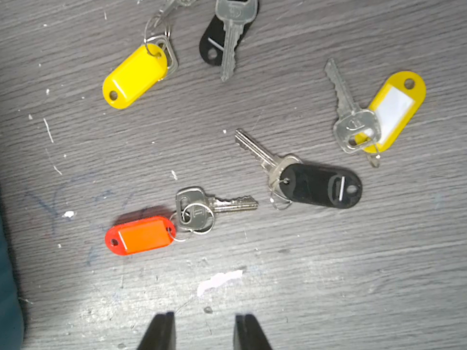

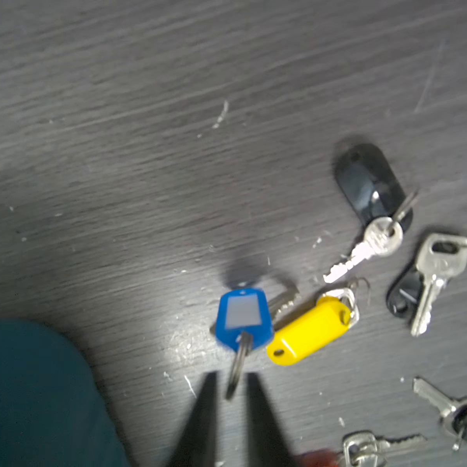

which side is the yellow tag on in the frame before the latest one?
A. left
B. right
A
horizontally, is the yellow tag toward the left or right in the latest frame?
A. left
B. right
B
